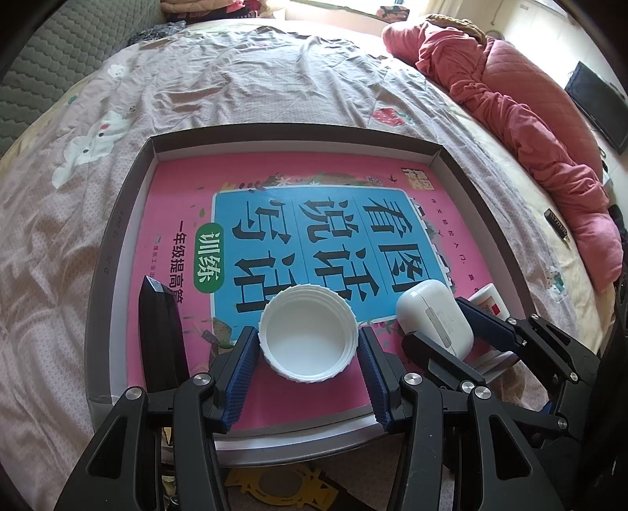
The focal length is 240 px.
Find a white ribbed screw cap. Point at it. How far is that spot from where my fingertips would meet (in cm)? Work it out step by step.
Where the fingertips would meet: pixel (309, 332), depth ≈ 13.1 cm
White ribbed screw cap: pixel (307, 334), depth ≈ 11.9 cm
Ahead = object depth - fingertip depth = 11.9 - 13.1 = -1.2 cm
Right of the fingertips ≈ -0.1 cm
Down from the fingertips ≈ -0.2 cm
Total distance = sqrt(ahead^2 + right^2 + down^2) = sqrt((-1.2)^2 + (-0.1)^2 + (-0.2)^2) = 1.2 cm
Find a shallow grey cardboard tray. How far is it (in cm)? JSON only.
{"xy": [129, 204], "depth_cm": 13.3}
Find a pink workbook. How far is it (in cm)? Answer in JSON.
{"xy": [274, 189], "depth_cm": 18.0}
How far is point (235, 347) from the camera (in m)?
0.10
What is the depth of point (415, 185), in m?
0.22
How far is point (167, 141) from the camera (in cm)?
16.3
